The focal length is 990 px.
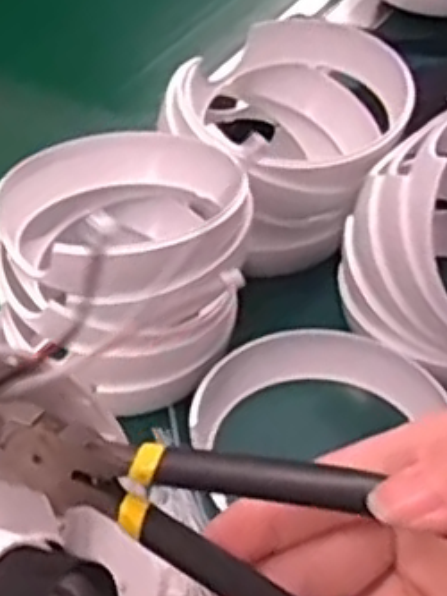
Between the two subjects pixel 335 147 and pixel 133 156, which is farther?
pixel 335 147

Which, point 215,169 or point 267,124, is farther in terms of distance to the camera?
point 267,124

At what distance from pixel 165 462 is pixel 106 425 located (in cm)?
4.8

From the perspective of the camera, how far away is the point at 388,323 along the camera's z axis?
0.48 m

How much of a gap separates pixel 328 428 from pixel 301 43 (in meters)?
0.22

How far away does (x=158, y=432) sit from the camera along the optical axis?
477mm

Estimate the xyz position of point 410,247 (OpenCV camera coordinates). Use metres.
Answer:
(0.082, -0.022, 0.446)

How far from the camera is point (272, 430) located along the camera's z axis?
0.49 m

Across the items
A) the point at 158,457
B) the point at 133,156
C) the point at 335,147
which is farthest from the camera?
the point at 335,147

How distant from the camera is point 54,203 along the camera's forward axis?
47.4 cm

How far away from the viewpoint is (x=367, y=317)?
19.29 inches

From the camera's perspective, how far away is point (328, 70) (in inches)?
22.53

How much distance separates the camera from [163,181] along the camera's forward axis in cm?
48.9

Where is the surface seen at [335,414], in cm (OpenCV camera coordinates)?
(5.4, 5.7, 49.5)

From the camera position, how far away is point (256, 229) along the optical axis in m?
0.53

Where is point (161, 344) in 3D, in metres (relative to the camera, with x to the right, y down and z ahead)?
(-0.029, 0.022, 0.466)

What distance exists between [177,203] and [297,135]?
0.361 feet

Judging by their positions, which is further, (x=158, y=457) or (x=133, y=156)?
(x=133, y=156)

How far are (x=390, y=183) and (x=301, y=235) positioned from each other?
83 mm

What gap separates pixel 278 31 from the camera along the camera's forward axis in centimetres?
56.2

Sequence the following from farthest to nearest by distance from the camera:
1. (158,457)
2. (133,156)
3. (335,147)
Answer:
(335,147), (133,156), (158,457)

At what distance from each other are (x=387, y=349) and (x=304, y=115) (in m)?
0.17

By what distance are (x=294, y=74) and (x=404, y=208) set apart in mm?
170
